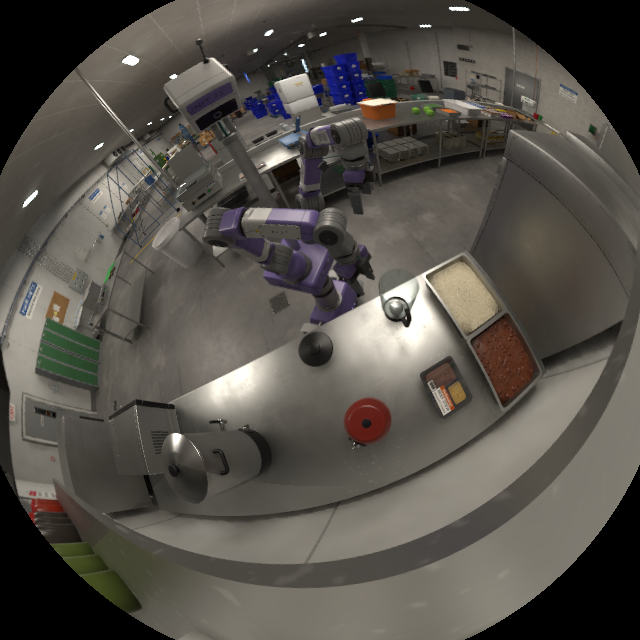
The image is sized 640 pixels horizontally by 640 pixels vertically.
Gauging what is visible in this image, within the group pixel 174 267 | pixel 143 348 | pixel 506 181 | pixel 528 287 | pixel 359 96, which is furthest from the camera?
pixel 359 96

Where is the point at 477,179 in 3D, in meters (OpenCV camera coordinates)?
(2.323, -2.072, 2.012)

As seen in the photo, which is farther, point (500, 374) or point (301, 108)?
point (301, 108)

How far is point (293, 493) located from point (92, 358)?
18.861 ft

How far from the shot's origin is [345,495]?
620 millimetres

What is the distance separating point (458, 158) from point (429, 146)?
609 millimetres

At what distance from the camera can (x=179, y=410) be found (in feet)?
3.15

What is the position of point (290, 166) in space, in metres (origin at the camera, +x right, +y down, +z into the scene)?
(-0.438, -2.280, 2.551)

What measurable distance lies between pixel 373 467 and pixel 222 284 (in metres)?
2.49

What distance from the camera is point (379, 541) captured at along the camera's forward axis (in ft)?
1.04

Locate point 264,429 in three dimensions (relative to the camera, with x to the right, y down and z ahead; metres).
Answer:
(-0.239, 0.471, 0.806)

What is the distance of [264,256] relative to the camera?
67.8 cm

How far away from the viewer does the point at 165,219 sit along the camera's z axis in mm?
4298

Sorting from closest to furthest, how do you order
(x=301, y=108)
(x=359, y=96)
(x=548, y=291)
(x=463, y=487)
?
(x=463, y=487)
(x=548, y=291)
(x=301, y=108)
(x=359, y=96)

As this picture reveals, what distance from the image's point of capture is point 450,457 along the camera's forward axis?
624mm

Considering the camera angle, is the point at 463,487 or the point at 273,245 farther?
the point at 273,245

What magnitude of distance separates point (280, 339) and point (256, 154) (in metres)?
2.28

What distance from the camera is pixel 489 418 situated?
0.57m

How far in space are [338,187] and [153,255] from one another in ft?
14.01

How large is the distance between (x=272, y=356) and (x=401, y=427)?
2.023ft

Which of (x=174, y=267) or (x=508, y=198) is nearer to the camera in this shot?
(x=508, y=198)

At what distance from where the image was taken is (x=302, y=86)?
1.46 meters

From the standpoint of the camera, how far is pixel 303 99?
163.4cm
